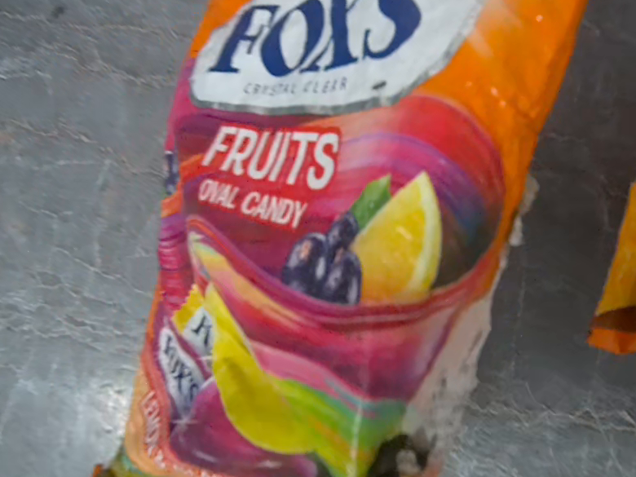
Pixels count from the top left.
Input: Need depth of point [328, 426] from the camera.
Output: 9.1cm from the camera.
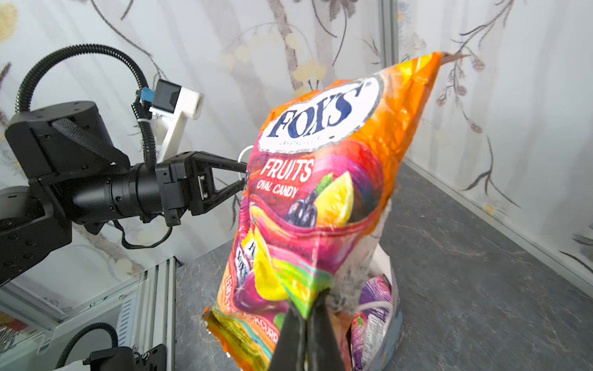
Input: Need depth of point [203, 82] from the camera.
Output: 53.6cm from the camera.
